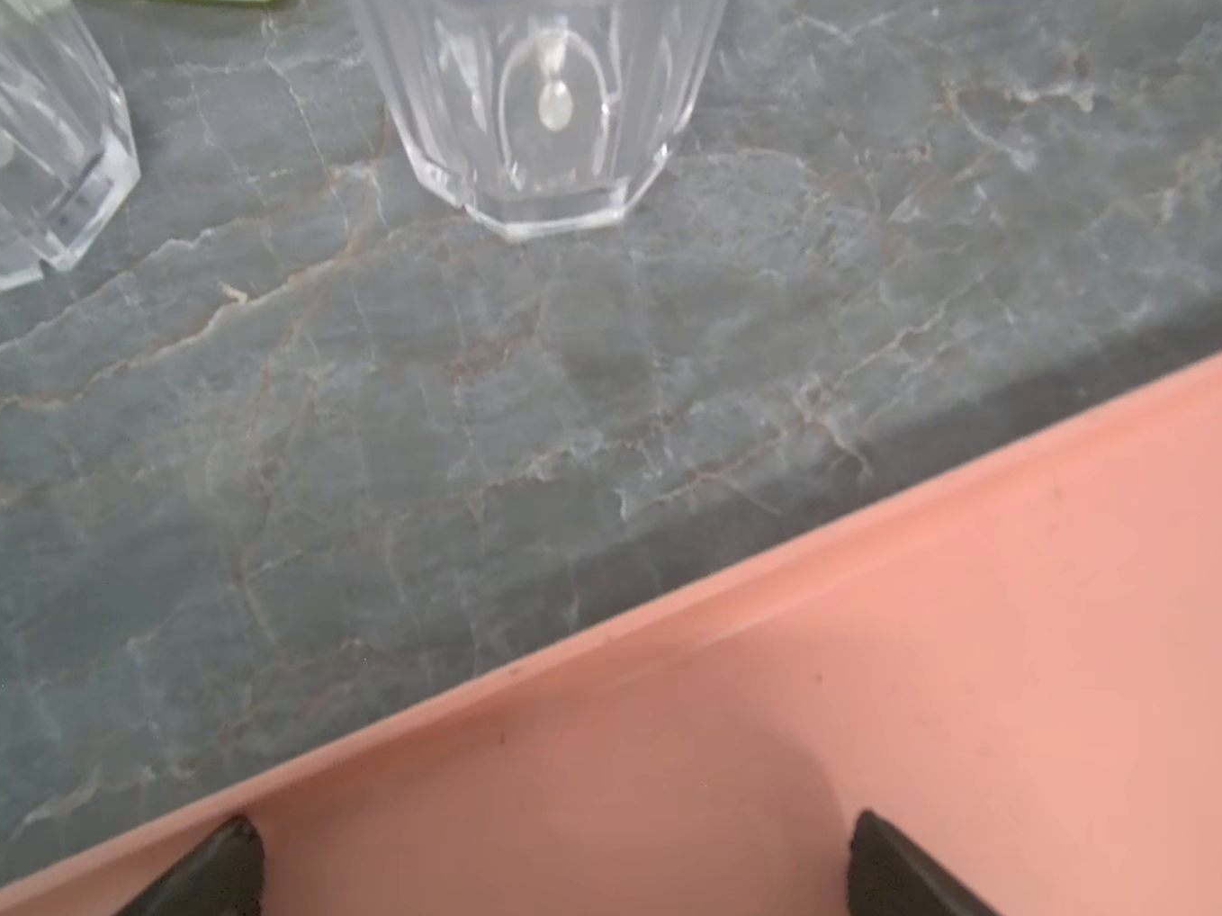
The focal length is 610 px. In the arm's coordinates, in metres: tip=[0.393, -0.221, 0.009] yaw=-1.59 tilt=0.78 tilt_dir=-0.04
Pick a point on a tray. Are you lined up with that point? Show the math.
Tray: pixel (1009, 651)
Going straight down, the gripper lands at: (551, 843)
Gap right in the picture: about 0.080 m
Gap up in the picture: about 0.029 m
Picture right, in the arm's axes = (cos(yaw), sin(yaw)) = (cos(-1.59), sin(-1.59)) = (-0.019, -1.000)
Picture up, in the arm's axes = (-sin(yaw), cos(yaw)) = (1.000, -0.019)
Move = gap right * picture right + gap up * picture up = 0.080 * (-0.019, -1.000) + 0.029 * (1.000, -0.019) = (0.027, -0.081) m
New position = tip + move = (0.393, -0.221) + (0.027, -0.081) = (0.420, -0.302) m
Distance to move = sqrt(0.027^2 + (-0.081)^2) = 0.085 m
Lined up (within 0.02 m)? 0.085 >= 0.02, so no
